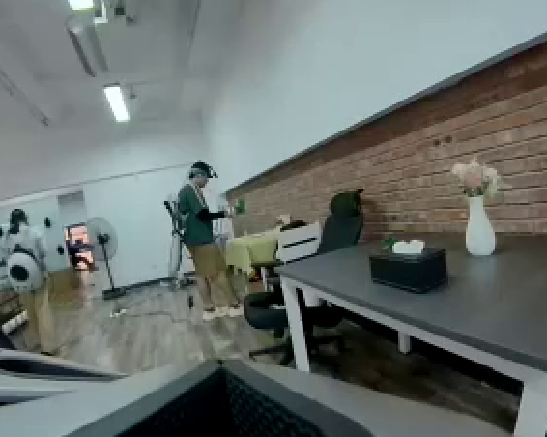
**Question:** Of the point at <234, 294> and the point at <482, 275>, which lies nearer to the camera?
**Answer:** Between the point at <234, 294> and the point at <482, 275>, the lens is nearest to the point at <482, 275>.

**Question:** Can you tell me which is farther away, the point at <101, 0> or the point at <45, 24>?
**Answer:** From the camera's viewpoint, the farther of the point at <101, 0> and the point at <45, 24> is the point at <45, 24>.

**Question:** Of the point at <474, 101> and the point at <70, 91>, which sits deeper in the scene?
**Answer:** Of the point at <474, 101> and the point at <70, 91>, the more remote from the camera is the point at <70, 91>.

**Question:** Could you check if the point at <383, 356> is closer to the camera than 3 ft?
**Answer:** no

**Question:** What's the distance between the point at <482, 275> and the point at <383, 356>? No need to be exact.
**Answer:** The segment joining the point at <482, 275> and the point at <383, 356> has a length of 4 ft.

**Question:** How far is it from the point at <45, 24> over to the point at <474, 101>? No need to be exact.
**Answer:** From the point at <45, 24> to the point at <474, 101> it is 11 ft.

**Question:** In the actual world, the point at <101, 0> is how far from the point at <234, 294>? No need to be exact.
**Answer:** The distance separating the point at <101, 0> and the point at <234, 294> is roughly 9 ft.

